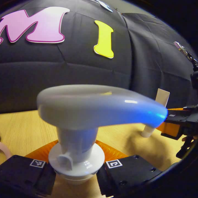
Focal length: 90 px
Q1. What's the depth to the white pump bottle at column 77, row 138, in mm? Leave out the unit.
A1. 59

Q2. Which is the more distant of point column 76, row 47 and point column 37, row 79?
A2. point column 76, row 47

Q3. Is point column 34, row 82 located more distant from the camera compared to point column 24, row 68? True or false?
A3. True

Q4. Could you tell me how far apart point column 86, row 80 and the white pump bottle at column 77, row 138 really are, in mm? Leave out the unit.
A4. 376

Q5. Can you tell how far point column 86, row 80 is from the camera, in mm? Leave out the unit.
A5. 409

